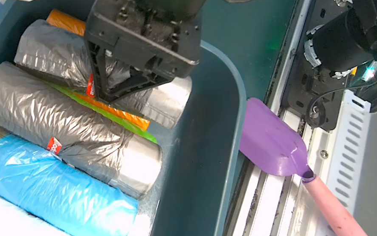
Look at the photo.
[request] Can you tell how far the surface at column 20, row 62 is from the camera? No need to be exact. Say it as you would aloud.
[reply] two hundred thirteen millimetres
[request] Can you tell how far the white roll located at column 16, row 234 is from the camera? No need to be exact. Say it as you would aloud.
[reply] one hundred eighty-nine millimetres
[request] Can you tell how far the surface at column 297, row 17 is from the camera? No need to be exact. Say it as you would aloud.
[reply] four hundred sixty-five millimetres
